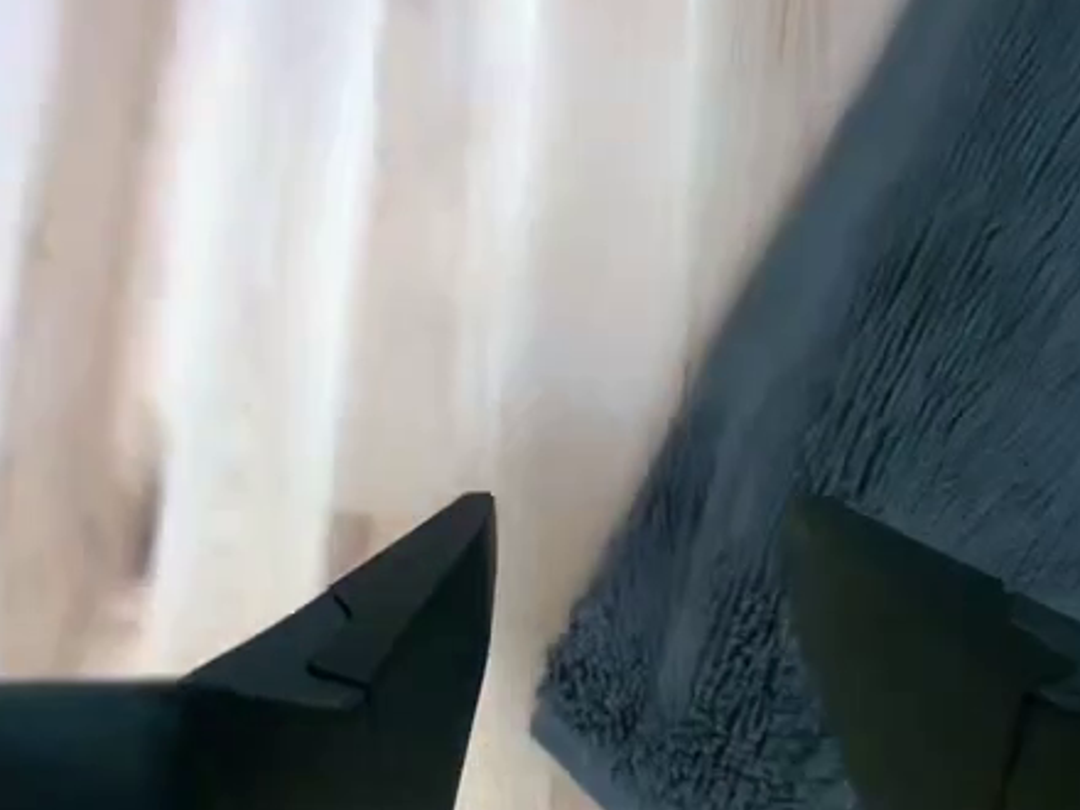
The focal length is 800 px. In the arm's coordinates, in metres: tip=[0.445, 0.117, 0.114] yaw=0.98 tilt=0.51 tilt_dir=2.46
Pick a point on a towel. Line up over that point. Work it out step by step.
Towel: pixel (1002, 354)
Where the gripper would land: (593, 528)
Offset right in the picture ≈ 0.119 m
Offset up in the picture ≈ 0.050 m
Picture right, in the arm's axes = (cos(yaw), sin(yaw)) = (cos(0.98), sin(0.98)) = (0.557, 0.830)
Picture up, in the arm's axes = (-sin(yaw), cos(yaw)) = (-0.830, 0.557)
Move = offset right × picture right + offset up × picture up = 0.119 × (0.557, 0.830) + 0.050 × (-0.830, 0.557) = (0.025, 0.127) m
Goal = tip + move = (0.445, 0.117) + (0.025, 0.127) = (0.470, 0.244) m
Length of the move = √(0.025² + 0.127²) = 0.129 m
Lined up before moving (within 0.02 m)? 0.129 ≥ 0.02, so no
